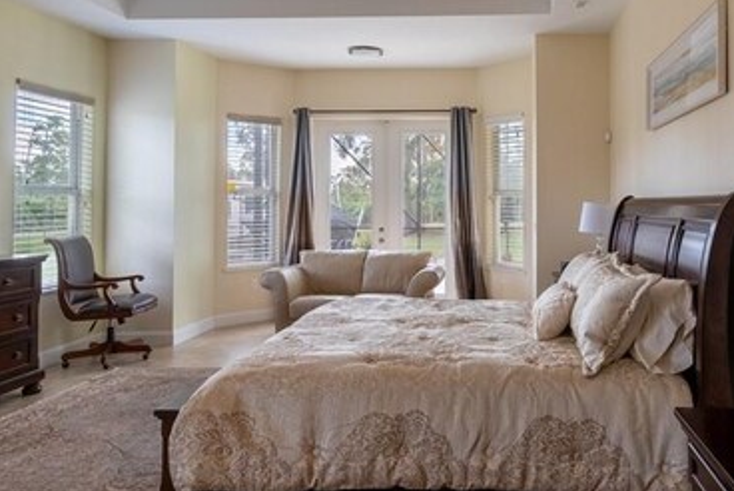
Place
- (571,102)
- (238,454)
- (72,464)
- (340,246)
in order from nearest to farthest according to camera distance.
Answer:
1. (238,454)
2. (72,464)
3. (571,102)
4. (340,246)

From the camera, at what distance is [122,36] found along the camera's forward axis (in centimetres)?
555

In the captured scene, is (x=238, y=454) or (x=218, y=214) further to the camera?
(x=218, y=214)

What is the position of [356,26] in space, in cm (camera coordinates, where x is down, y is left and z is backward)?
(-184, 8, -478)

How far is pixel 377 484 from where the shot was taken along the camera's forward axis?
91.1 inches

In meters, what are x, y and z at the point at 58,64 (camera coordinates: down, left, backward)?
(-1.53, 2.49, -5.21)

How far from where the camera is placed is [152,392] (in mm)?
4402

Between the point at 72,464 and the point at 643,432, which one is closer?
the point at 643,432

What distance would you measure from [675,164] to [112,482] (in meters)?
3.24

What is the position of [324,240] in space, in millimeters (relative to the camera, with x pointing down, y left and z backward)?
(-79, 433, -6760)

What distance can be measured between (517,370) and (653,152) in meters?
1.99

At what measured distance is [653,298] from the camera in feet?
7.01

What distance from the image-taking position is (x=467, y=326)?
307 cm

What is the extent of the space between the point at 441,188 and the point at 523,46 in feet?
6.25

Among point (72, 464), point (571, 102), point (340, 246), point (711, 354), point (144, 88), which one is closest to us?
point (711, 354)

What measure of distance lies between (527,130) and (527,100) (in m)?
0.31

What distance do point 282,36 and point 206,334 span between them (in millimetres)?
3011

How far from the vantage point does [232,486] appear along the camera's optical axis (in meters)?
2.43

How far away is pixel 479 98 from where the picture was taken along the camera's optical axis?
6183 millimetres

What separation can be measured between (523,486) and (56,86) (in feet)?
16.0

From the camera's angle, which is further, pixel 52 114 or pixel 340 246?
pixel 340 246

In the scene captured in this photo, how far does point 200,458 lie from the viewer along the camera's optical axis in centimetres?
244

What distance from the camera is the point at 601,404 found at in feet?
6.84
